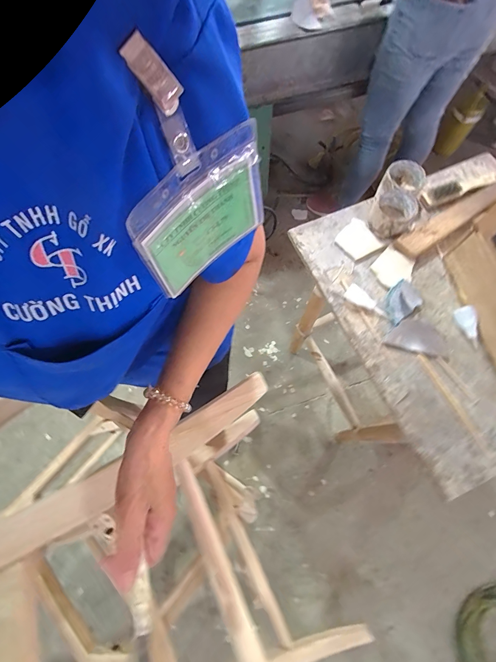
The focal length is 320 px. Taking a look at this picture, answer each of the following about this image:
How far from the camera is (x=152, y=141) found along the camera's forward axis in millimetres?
151

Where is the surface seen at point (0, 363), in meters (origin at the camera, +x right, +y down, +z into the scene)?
(-0.157, 0.020, 0.200)

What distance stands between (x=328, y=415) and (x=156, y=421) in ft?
3.22

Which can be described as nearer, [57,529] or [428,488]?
[57,529]

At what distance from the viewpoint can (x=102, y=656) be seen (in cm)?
63.5

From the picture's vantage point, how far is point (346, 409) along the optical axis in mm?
954

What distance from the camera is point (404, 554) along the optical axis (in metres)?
1.05

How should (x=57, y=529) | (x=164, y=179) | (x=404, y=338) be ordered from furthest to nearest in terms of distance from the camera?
(x=404, y=338) → (x=57, y=529) → (x=164, y=179)

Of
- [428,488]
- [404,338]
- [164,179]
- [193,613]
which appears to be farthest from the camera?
[428,488]

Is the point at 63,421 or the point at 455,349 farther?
the point at 63,421

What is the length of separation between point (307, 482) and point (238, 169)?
112.5cm

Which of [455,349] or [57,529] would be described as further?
[455,349]

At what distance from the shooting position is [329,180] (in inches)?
58.13

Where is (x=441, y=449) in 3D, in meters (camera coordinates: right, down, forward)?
(0.325, 0.198, 0.529)

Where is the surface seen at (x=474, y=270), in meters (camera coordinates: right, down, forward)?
(0.411, -0.111, 0.574)

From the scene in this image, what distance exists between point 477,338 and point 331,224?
14.03 inches

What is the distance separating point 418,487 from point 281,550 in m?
0.52

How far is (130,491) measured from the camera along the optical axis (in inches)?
10.46

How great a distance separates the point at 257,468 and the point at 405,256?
842mm

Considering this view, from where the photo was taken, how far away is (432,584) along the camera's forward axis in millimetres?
1011

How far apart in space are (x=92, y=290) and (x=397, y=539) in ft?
4.23

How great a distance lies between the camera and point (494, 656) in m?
0.93

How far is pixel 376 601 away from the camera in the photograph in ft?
3.25
